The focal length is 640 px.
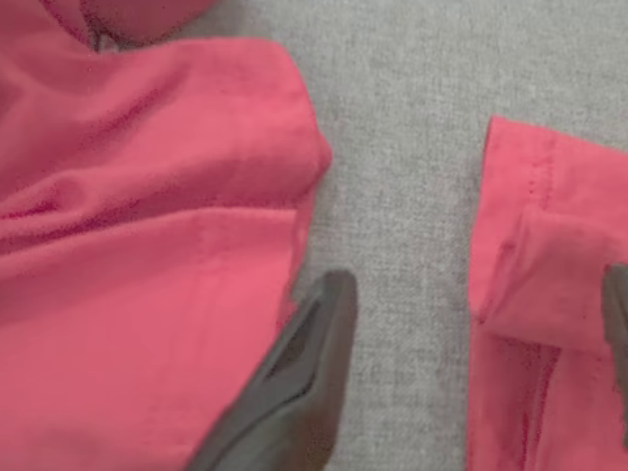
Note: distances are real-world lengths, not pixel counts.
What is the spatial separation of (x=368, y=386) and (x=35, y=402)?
0.058 metres

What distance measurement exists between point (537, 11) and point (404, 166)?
0.302 feet

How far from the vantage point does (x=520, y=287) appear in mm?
109

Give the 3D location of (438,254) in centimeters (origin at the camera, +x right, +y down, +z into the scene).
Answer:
(3.0, 0.5, 15.1)

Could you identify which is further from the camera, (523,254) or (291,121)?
(291,121)

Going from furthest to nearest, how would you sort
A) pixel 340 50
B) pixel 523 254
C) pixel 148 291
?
pixel 340 50
pixel 148 291
pixel 523 254

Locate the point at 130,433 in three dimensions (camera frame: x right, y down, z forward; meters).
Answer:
(-0.028, 0.031, 0.108)

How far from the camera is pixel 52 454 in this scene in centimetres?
11.0

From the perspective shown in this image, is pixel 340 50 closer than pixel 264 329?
No

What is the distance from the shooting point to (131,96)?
5.68 inches

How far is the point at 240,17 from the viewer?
196 millimetres

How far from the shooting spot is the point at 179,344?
0.381ft

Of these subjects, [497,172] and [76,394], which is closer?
[76,394]

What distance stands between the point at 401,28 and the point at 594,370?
0.409 ft

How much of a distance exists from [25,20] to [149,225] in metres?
0.050

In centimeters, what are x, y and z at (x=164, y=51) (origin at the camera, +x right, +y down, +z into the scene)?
(-3.2, -4.1, 15.3)

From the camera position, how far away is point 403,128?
0.569 feet

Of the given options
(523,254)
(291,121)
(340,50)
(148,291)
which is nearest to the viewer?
(523,254)

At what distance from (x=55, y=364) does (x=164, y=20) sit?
3.97 inches

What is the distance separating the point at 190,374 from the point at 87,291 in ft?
0.094

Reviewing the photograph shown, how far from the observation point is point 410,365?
0.445 feet

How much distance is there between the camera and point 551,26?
0.205 meters

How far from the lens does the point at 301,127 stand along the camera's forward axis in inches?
5.87
